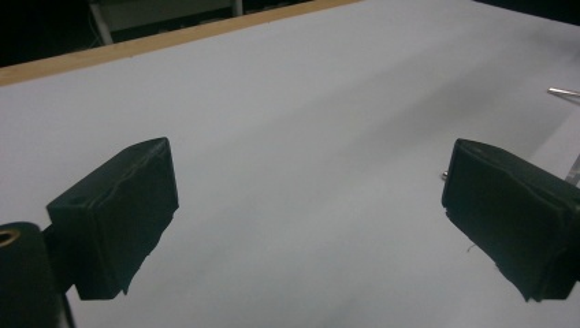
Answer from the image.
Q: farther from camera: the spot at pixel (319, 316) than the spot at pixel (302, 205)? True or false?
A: False.
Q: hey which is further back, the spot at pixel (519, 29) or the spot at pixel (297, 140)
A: spot at pixel (519, 29)
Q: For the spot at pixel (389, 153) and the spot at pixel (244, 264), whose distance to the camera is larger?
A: spot at pixel (389, 153)
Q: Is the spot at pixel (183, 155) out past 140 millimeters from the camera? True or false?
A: True.
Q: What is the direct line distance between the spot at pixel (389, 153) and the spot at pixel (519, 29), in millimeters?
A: 426
